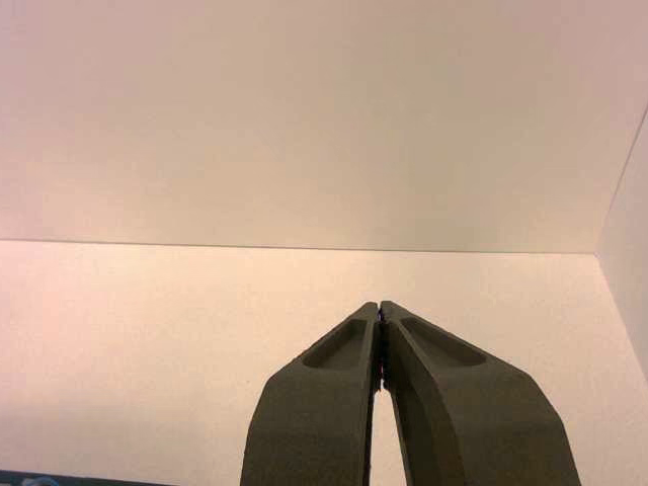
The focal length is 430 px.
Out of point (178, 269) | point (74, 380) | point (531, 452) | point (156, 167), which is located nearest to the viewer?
point (531, 452)

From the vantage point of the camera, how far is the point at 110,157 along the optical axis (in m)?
0.631

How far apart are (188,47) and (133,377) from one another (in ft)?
1.339

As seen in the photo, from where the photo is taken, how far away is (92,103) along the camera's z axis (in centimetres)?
57.6

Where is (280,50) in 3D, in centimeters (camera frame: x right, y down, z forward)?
(-4.7, -21.4, 47.8)

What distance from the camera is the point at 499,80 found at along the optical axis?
45.0cm

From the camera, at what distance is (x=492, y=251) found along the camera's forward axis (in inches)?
24.33

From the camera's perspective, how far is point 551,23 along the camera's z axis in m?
0.404

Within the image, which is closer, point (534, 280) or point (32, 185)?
point (534, 280)

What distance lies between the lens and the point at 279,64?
489mm

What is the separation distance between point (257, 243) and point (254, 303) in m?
0.110

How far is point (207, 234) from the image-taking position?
2.305 ft

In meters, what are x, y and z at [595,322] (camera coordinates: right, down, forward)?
(0.343, 0.100, 0.516)

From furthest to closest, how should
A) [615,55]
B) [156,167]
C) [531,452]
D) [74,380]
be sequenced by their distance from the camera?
[156,167], [74,380], [615,55], [531,452]

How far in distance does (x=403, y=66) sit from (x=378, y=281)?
0.297 metres

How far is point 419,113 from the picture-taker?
495mm

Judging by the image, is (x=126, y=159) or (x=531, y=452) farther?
(x=126, y=159)

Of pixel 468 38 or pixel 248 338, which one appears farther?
pixel 248 338

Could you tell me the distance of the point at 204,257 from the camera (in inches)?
27.99

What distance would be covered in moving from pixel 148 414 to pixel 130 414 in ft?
0.074

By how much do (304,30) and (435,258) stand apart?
0.360 metres

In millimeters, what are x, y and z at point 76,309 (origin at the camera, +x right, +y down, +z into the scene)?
(-366, 99, 666)

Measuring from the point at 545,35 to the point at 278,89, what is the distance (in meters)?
0.292
